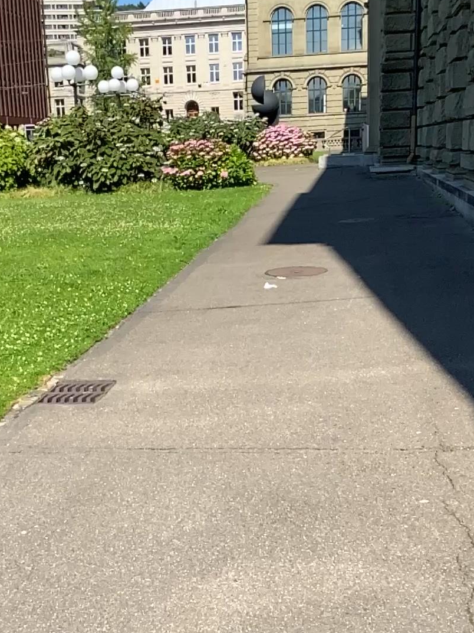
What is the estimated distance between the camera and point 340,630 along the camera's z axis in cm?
283

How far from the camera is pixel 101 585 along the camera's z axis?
3177mm

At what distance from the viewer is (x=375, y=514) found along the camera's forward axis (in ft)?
12.1

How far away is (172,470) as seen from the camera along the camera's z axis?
4231 mm

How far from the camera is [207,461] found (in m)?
4.32

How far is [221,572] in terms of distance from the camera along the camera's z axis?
10.6 ft
